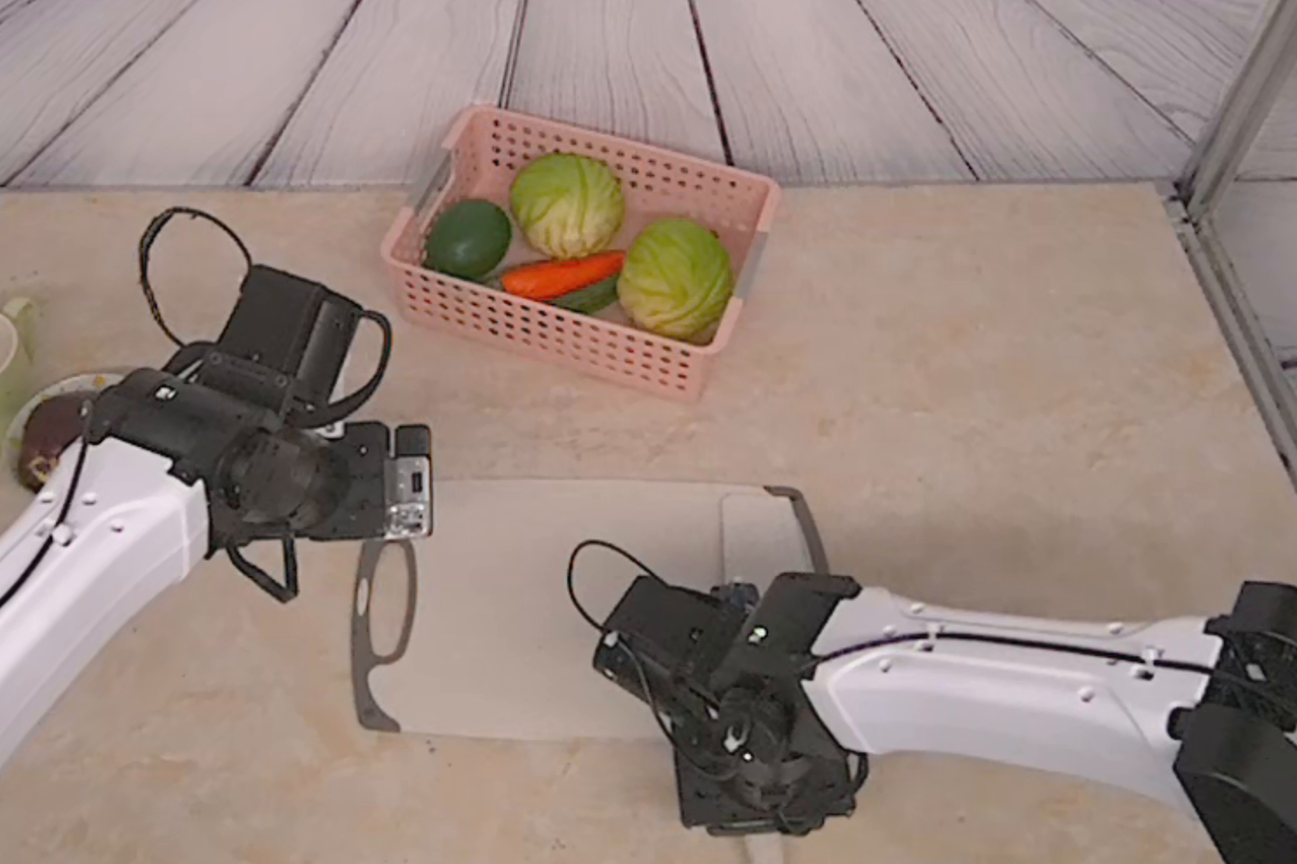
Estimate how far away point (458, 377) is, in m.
1.102
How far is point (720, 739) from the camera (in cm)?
65.2
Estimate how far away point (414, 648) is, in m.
0.943
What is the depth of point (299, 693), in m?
0.920
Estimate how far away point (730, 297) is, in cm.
105.4
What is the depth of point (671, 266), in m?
1.071
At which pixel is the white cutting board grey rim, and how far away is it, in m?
(536, 568), 0.750 m
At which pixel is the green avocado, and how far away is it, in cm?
(466, 236), 114.4 cm
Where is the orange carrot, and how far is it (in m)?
(540, 283), 1.129 m
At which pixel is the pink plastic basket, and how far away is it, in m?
(487, 149), 1.221 m
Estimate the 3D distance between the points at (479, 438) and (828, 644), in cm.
48.7
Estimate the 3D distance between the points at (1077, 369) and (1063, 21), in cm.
29.9
